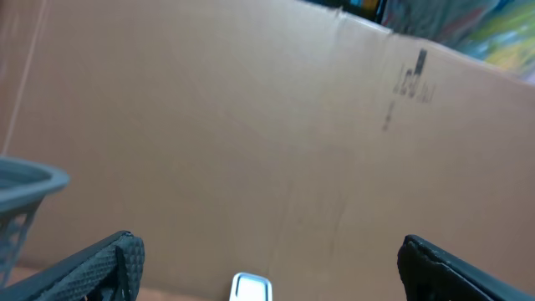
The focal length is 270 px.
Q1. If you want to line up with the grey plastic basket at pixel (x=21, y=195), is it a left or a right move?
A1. left

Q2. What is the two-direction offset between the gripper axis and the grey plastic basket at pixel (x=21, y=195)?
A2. 24.4 cm left, 8.3 cm down

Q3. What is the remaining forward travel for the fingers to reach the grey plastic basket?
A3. approximately 14.7 cm

